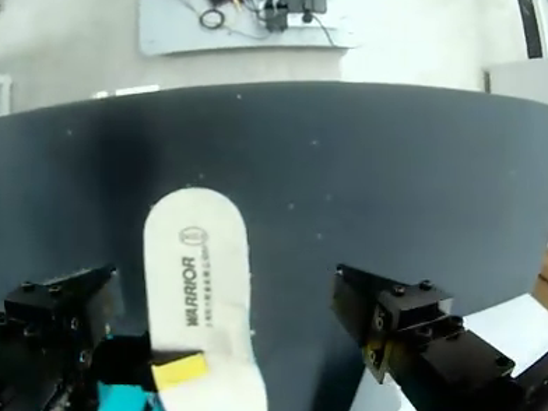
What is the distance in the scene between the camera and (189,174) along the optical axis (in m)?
0.331

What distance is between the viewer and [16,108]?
3.080ft

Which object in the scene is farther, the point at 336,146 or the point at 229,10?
the point at 229,10

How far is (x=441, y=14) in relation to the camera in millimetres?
913

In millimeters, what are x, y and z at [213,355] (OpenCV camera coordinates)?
(-40, 110, 191)

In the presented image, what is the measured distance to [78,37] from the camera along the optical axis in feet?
2.872

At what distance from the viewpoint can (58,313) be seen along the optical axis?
61mm

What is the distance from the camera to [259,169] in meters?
0.332

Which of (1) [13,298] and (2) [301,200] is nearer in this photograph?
(1) [13,298]

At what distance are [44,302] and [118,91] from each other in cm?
113.4

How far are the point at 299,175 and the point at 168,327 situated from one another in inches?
8.58

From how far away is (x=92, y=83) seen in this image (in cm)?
93.8

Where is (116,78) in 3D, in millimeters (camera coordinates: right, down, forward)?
(-596, -481, 941)

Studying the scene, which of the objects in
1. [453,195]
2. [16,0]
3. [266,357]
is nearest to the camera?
[453,195]

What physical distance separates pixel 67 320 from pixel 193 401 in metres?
0.182

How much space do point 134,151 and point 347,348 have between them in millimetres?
423

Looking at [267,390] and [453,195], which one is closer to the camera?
[453,195]

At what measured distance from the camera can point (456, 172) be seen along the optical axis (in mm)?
341

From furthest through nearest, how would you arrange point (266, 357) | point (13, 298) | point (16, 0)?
point (16, 0) > point (266, 357) > point (13, 298)

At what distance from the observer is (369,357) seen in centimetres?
8.9

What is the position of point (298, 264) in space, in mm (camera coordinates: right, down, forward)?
(32, 76, 371)

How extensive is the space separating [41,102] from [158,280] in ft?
4.291

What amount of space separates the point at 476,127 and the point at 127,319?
576 mm
